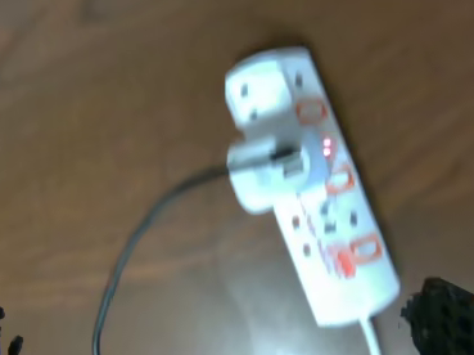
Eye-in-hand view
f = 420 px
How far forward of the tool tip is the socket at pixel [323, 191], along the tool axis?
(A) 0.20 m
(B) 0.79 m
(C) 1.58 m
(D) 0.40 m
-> A
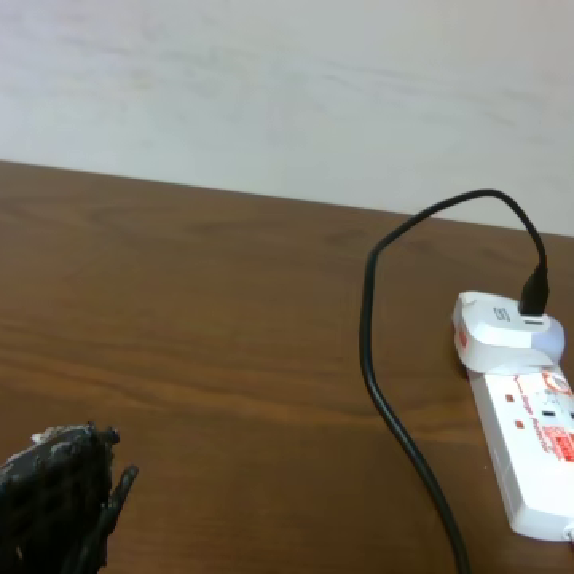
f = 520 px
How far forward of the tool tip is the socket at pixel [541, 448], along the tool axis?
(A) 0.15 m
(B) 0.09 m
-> A
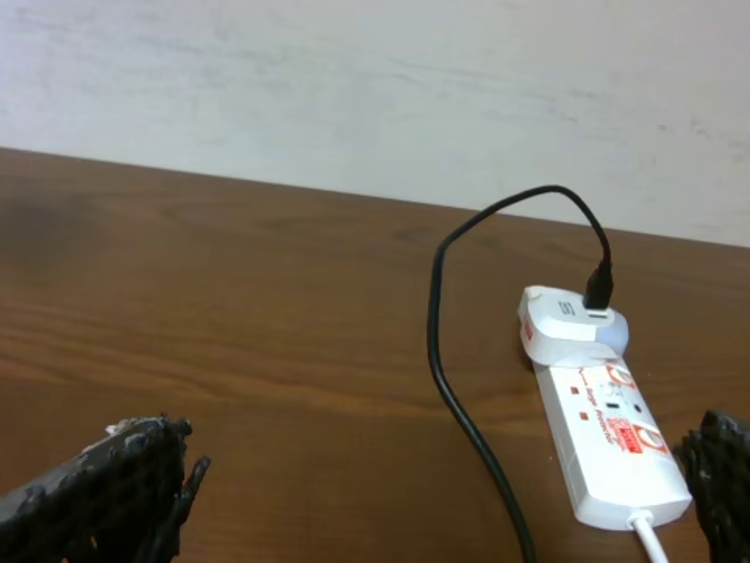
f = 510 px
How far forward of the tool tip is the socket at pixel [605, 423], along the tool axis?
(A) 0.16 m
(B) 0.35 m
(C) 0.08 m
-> A
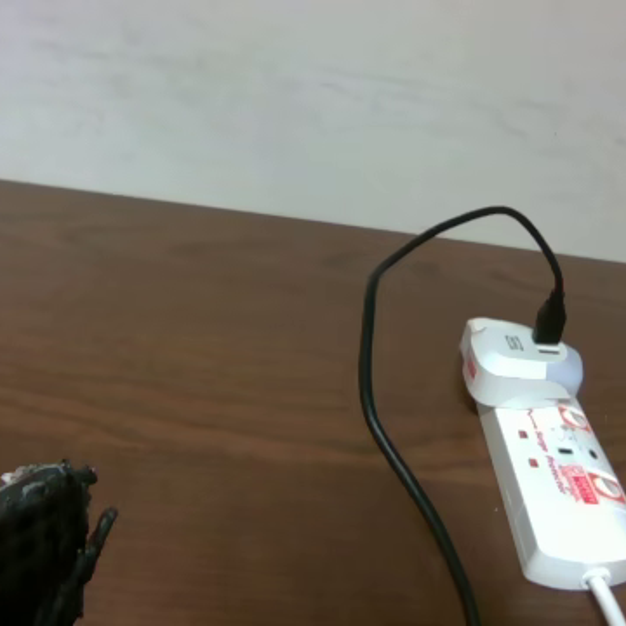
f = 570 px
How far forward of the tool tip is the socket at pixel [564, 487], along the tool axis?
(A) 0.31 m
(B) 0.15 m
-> B
